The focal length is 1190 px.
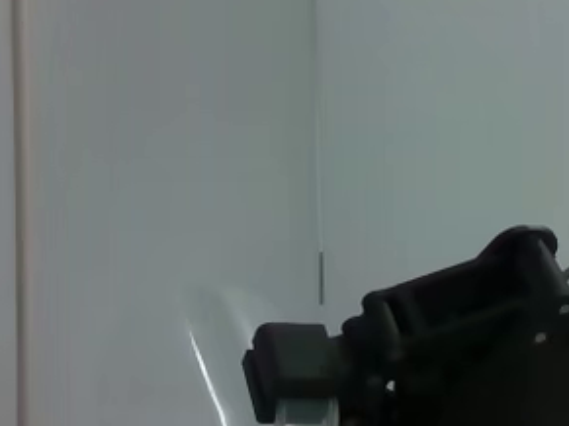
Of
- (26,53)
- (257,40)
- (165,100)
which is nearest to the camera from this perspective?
(26,53)

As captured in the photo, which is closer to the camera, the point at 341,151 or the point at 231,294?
the point at 231,294

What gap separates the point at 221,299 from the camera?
80.0 cm

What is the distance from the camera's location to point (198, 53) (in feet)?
2.594

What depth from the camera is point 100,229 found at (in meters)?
0.678

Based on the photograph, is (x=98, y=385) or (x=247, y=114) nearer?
(x=98, y=385)

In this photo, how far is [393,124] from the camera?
93.9 cm

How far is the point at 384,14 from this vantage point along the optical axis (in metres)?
0.946

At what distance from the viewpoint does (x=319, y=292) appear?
962 mm

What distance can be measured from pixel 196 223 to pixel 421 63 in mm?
256

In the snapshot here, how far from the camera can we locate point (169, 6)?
758 mm

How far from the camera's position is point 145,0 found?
2.396 feet

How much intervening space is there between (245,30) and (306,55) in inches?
4.31

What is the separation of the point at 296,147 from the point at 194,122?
163 millimetres

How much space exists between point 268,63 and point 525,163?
0.205 meters

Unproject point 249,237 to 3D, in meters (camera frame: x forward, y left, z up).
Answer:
(0.848, 0.025, -0.017)

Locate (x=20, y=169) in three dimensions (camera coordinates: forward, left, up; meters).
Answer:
(0.615, 0.137, 0.023)

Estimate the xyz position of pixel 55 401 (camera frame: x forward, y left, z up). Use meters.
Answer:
(0.637, 0.122, -0.101)

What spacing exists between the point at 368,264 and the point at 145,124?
0.284 meters

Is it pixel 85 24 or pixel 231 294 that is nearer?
pixel 85 24

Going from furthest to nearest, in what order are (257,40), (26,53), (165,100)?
(257,40)
(165,100)
(26,53)

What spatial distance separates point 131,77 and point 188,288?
14.4cm

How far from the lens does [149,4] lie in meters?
0.735
